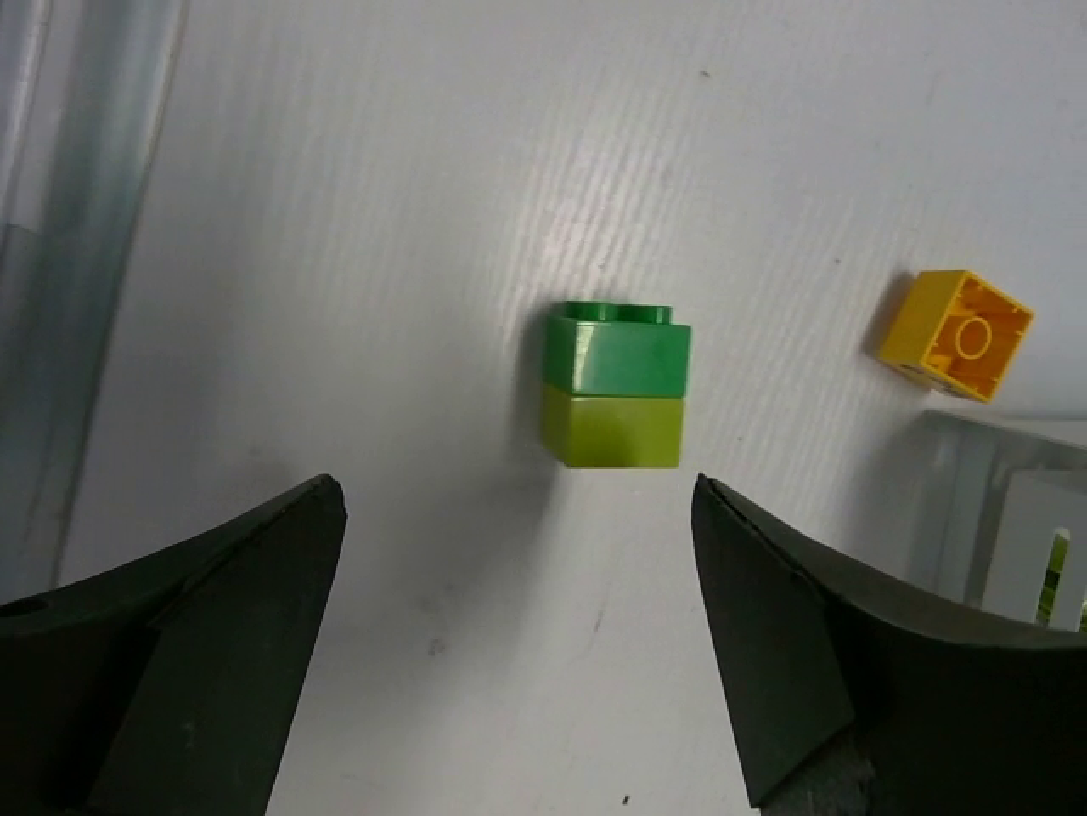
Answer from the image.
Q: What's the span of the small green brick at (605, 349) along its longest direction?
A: Roughly 39 millimetres
